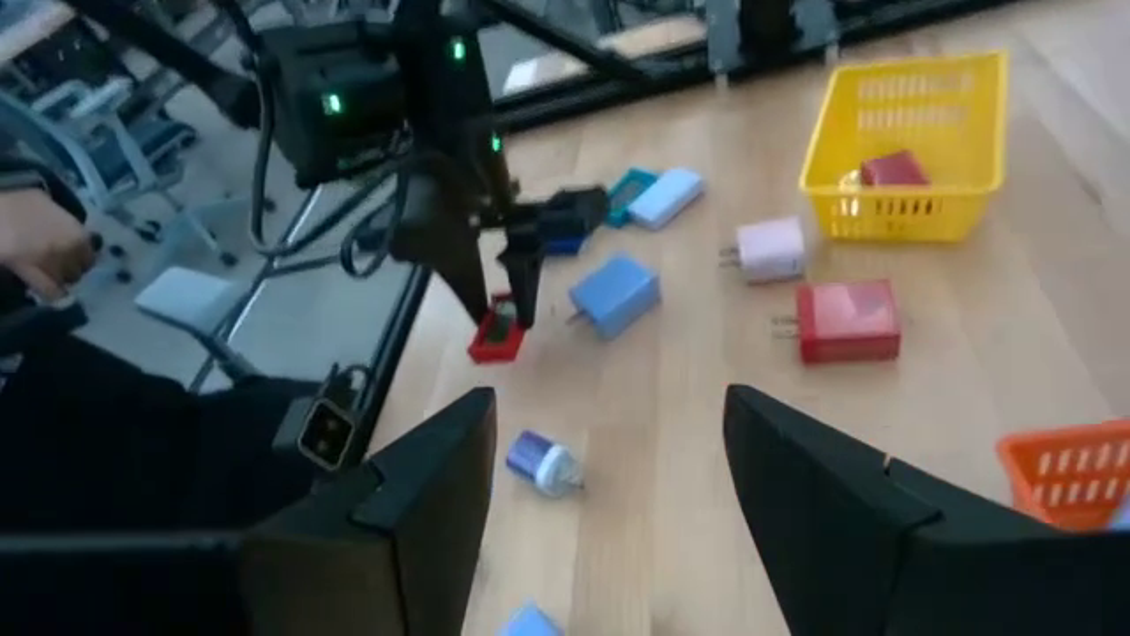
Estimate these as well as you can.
For the blue plug block at x=613, y=297, the width is 5.9 centimetres.
Between the blue plug block at x=613, y=297 and the orange basket, the greater distance from the camera belongs to the blue plug block.
Measured point to point, the blue plug block at x=613, y=297 and the orange basket at x=1065, y=461 are 26.5 centimetres apart.
